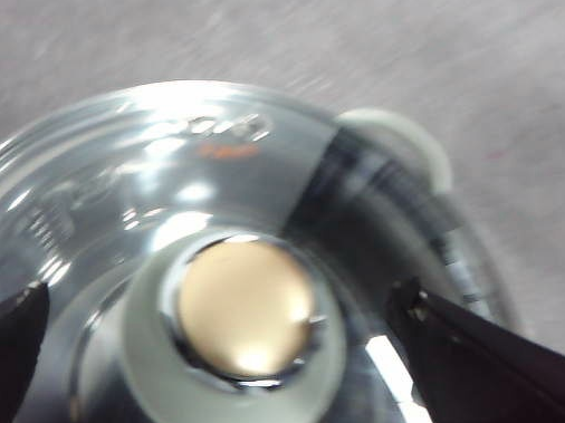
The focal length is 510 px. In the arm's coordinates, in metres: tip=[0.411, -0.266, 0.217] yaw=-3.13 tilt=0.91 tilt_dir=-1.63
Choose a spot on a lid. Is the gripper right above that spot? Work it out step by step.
Lid: at (219, 236)
Where the gripper would land: (219, 305)
Gap right in the image: about 0.000 m
Gap up in the image: about 0.022 m
Image right, in the arm's axes = (cos(yaw), sin(yaw)) = (cos(-3.13), sin(-3.13)) = (-1.000, -0.012)
Image up, in the arm's axes = (-sin(yaw), cos(yaw)) = (0.012, -1.000)
Move = gap right * image right + gap up * image up = 0.000 * (-1.000, -0.012) + 0.022 * (0.012, -1.000) = (0.000, -0.022) m
Goal = tip + move = (0.411, -0.266) + (0.000, -0.022) = (0.411, -0.288) m
Length of the move = sqrt(0.000^2 + (-0.022)^2) = 0.022 m
Lined up (within 0.02 m)? 0.022 >= 0.02, so no
